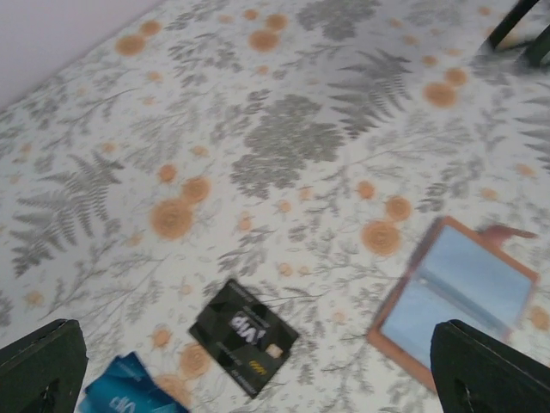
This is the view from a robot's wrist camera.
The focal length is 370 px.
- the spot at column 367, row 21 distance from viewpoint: 52.9 cm
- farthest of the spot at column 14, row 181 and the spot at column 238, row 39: the spot at column 238, row 39
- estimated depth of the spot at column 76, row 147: 41.9 cm
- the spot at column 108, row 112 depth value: 44.1 cm
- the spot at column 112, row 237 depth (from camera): 37.7 cm
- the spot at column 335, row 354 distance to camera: 34.5 cm
